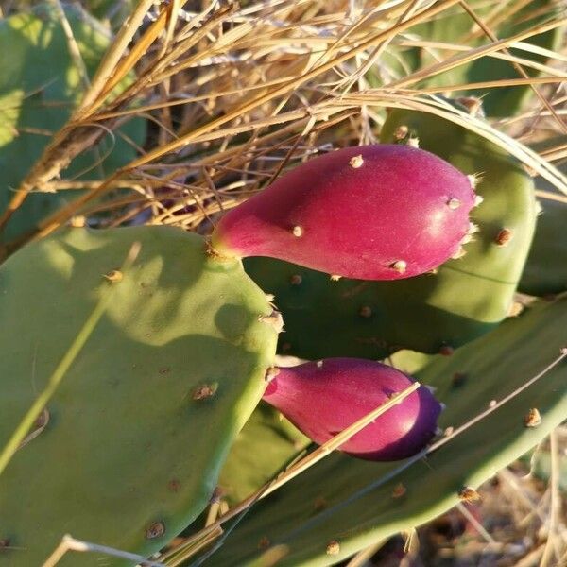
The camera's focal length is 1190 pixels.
wondering how long the magenta prickly pear fruit near (356,214) is
I need it in centimetres. Reply in plain English.
Measured along its longest side, the magenta prickly pear fruit near (356,214) is about 6.7 centimeters.

how wide the magenta prickly pear fruit near (356,214) is? I need it in centimetres. Reply in plain English.
From the image, the width of the magenta prickly pear fruit near (356,214) is estimated at 3.3 centimeters.

Tell me the distance from the camera to the magenta prickly pear fruit near (356,214). I need it in centimetres. Reply in plain English.
Along the camera's viewing axis, the magenta prickly pear fruit near (356,214) is 30.2 centimeters out.

I'd like to know the distance between the magenta prickly pear fruit near (356,214) and the green cactus pad near (433,479). I need it in centimetres. Reply in plain English.
distance from the magenta prickly pear fruit near (356,214) to the green cactus pad near (433,479) is roughly 7.3 centimeters

